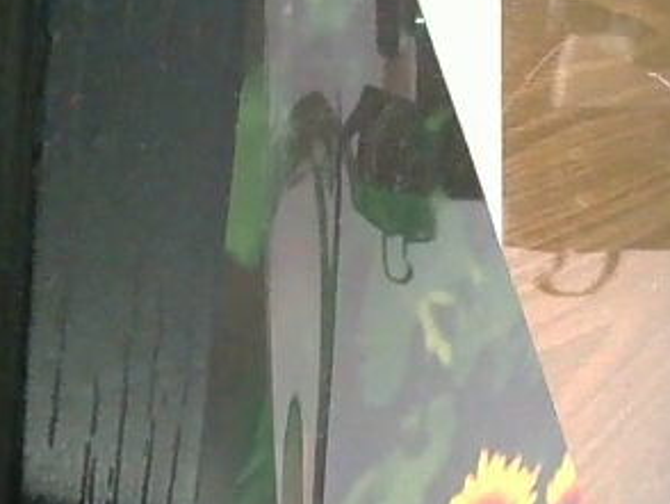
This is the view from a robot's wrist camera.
> For pixel (456, 265) and pixel (55, 320), which is farther from the camera?
Pixel (456, 265)
> Depth to pixel (411, 454), please.
Approx. 15.2 centimeters
> How much more distant than pixel (352, 110) is pixel (523, 457)?
Approx. 7.3 centimeters
> Which of pixel (381, 238) or pixel (44, 206) is the shorter distance from the camera?
Pixel (44, 206)
> I'm wondering how far pixel (523, 457) is from pixel (44, 206).
Approx. 15.6 centimeters
